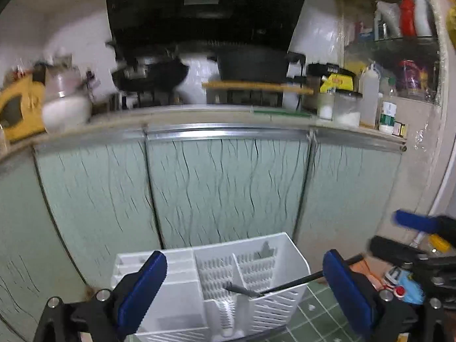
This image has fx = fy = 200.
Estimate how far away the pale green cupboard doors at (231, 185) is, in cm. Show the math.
Actual size ~ 44.4 cm
Endpoints: (153, 193), (304, 178)
Apparent size = sqrt((304 - 153)**2 + (193 - 178)**2) = 152 px
Distance = focal length * actual size / apparent size = 200 * 44.4 / 152 = 58.4 cm
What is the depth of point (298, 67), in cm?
91.9
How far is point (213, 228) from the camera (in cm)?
62.3
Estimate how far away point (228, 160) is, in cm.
52.9
